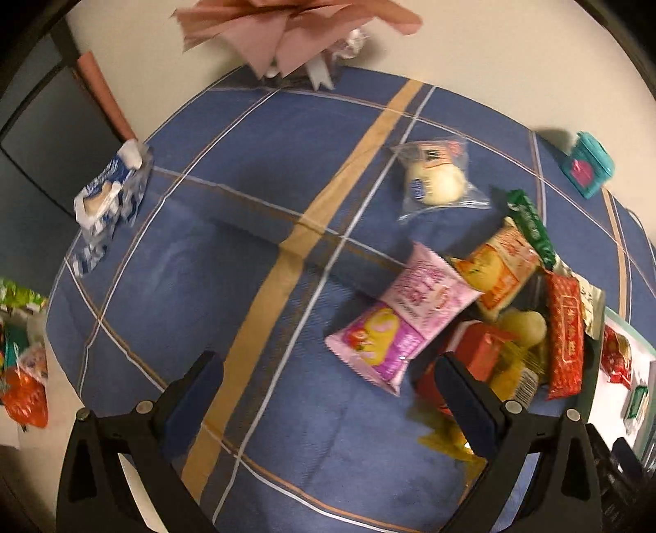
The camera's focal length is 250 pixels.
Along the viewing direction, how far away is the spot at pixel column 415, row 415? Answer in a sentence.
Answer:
From where the picture was taken, the spot at pixel column 415, row 415 is about 16.2 centimeters away.
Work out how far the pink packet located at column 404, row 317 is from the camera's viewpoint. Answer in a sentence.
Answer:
The distance from the camera to the pink packet located at column 404, row 317 is 15.6 centimeters.
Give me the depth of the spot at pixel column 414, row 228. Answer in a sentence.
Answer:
From where the picture was taken, the spot at pixel column 414, row 228 is about 21.7 centimeters away.
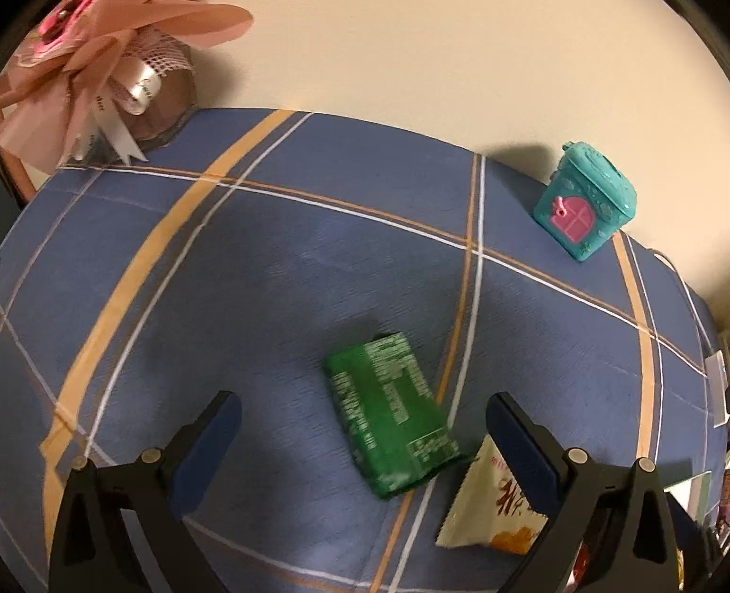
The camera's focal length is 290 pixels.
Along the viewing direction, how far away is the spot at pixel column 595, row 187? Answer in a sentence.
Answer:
From where the picture was taken, the spot at pixel column 595, row 187 is about 16.6 centimeters away.
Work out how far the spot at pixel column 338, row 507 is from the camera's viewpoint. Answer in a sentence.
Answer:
The distance from the camera to the spot at pixel column 338, row 507 is 11.6 centimeters.
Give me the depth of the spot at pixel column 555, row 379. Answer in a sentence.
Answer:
From where the picture was taken, the spot at pixel column 555, row 379 is about 15.9 centimeters away.
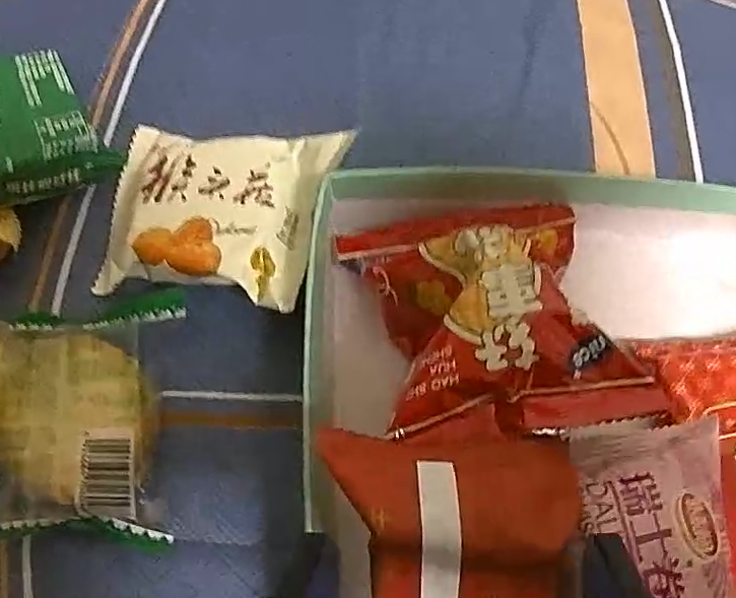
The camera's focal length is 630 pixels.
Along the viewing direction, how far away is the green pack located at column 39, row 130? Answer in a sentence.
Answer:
From where the picture was taken, the green pack located at column 39, row 130 is about 19.8 centimeters away.
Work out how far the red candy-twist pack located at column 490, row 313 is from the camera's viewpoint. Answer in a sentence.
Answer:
The distance from the camera to the red candy-twist pack located at column 490, row 313 is 14.4 centimeters.
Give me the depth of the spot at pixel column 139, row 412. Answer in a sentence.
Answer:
From where the picture was taken, the spot at pixel column 139, row 412 is about 16.8 centimeters away.
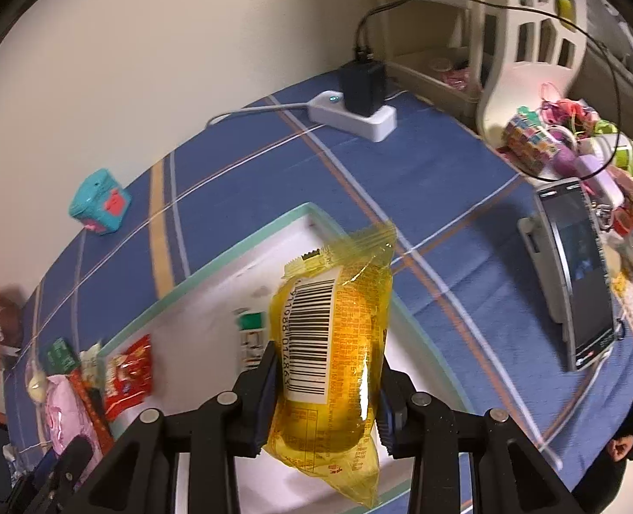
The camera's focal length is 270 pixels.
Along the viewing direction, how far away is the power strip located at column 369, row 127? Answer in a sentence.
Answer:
From where the picture was taken, the power strip located at column 369, row 127 is about 28.9 centimeters away.
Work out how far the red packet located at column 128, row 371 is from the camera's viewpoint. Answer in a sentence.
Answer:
The distance from the camera to the red packet located at column 128, row 371 is 17.8 centimeters.
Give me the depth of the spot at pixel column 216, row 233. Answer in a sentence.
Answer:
From where the picture was taken, the spot at pixel column 216, row 233 is about 27.7 centimeters away.
